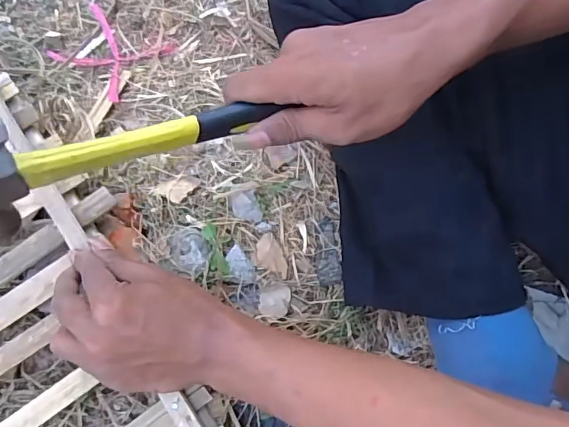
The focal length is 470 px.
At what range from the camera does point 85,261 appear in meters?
0.35

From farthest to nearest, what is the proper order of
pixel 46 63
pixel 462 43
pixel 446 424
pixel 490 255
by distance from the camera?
pixel 46 63 → pixel 490 255 → pixel 462 43 → pixel 446 424

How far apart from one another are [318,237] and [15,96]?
287mm

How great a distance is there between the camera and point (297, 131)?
281 mm

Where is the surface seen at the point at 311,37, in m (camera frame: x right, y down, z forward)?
(0.016, -0.102, 0.274)

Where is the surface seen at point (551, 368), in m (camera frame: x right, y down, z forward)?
(0.195, 0.113, 0.344)

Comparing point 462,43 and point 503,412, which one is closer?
point 503,412

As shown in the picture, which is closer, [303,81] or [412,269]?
[303,81]

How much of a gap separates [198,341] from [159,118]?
0.22m

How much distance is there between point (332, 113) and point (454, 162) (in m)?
0.14

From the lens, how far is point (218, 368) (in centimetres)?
31.2

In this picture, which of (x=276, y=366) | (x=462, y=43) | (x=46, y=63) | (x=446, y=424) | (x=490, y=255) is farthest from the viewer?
(x=46, y=63)

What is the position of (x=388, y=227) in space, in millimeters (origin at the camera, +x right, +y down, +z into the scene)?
(82, 11, 372)

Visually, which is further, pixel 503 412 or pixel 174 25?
pixel 174 25

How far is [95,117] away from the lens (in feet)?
1.42

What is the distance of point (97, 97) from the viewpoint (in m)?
0.45

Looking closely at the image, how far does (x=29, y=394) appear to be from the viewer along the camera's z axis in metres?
0.38

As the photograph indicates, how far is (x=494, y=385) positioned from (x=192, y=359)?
0.21 m

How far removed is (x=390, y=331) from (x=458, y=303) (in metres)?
0.07

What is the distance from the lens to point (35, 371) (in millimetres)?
386

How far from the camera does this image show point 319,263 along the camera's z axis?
40.8cm

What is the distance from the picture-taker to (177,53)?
468 mm
